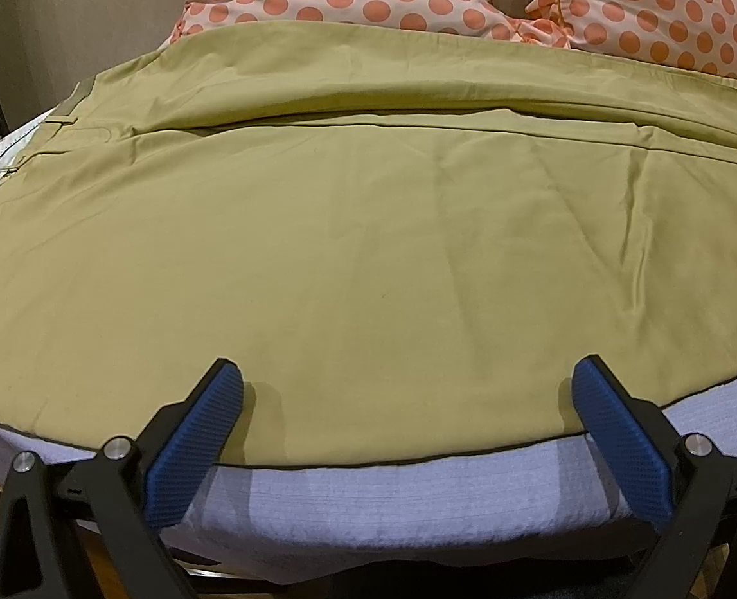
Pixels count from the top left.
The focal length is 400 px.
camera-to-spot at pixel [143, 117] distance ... 24.7 cm
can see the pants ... Yes
